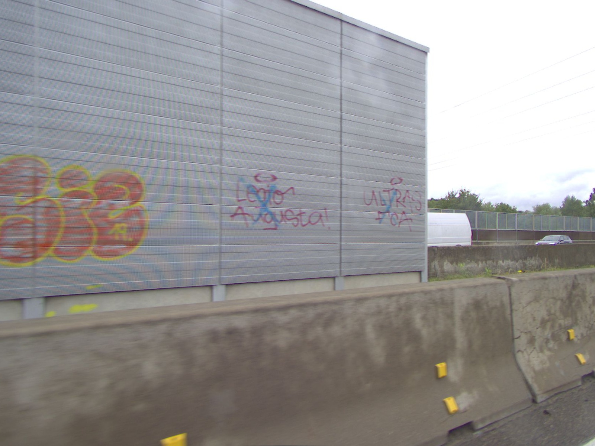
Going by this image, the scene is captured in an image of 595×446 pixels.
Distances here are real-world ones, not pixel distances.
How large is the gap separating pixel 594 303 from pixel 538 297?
4.19 ft

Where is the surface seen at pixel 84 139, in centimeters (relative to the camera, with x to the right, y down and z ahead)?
(-231, -87, 393)

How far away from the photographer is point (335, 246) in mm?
5728

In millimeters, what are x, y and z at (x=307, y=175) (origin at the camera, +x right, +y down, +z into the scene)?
(152, -674, 5488)

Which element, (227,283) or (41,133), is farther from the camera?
(227,283)

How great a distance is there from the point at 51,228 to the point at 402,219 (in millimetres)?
5265

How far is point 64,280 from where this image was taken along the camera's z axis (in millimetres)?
3833

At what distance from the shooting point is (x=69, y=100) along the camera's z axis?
3.85m

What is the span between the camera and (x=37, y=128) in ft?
12.2

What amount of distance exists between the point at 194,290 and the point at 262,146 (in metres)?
2.08

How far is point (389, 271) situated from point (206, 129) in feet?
12.7

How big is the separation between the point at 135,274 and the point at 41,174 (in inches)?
54.8

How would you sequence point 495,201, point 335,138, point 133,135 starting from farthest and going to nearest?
point 495,201, point 335,138, point 133,135

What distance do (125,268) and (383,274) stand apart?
414 cm

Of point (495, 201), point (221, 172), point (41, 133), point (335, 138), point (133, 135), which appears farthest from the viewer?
point (495, 201)

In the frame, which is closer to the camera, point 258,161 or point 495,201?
point 258,161

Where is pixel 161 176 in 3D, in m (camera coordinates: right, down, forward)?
(-1.63, -0.54, 4.37)

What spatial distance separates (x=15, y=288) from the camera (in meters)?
3.59

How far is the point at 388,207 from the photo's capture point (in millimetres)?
6383

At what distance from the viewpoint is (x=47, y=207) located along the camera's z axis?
376 cm

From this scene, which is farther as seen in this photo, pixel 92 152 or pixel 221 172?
pixel 221 172

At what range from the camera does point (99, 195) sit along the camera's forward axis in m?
4.04

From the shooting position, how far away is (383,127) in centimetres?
630
